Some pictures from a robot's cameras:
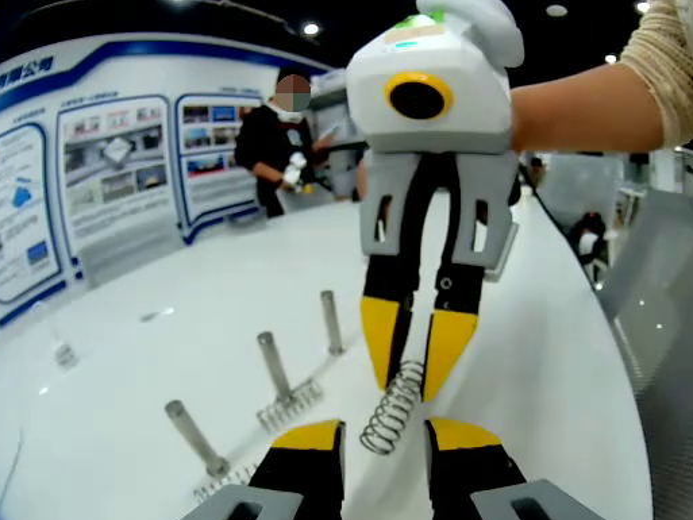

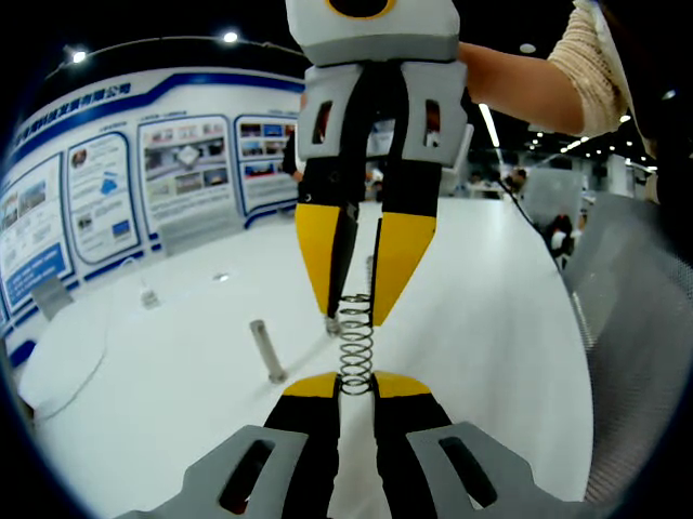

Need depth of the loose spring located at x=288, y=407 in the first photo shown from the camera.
approximately 7.4 in
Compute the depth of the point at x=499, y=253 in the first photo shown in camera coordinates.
approximately 4.6 in
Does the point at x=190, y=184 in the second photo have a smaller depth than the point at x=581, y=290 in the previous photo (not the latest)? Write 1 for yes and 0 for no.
0
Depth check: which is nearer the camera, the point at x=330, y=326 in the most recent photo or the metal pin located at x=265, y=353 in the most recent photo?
the metal pin located at x=265, y=353 in the most recent photo
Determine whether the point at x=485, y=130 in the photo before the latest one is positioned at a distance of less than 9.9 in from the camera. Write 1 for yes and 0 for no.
1
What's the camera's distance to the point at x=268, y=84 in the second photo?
approximately 75.2 in
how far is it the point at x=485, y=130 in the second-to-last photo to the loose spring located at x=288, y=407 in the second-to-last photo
approximately 8.3 in
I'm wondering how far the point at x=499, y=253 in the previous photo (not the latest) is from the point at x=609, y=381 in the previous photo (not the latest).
approximately 6.4 in
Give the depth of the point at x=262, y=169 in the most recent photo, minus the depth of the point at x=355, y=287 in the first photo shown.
69.3 in
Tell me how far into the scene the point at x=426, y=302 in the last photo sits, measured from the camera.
approximately 10.5 in
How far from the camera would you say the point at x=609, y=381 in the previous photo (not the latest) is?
approximately 5.3 in
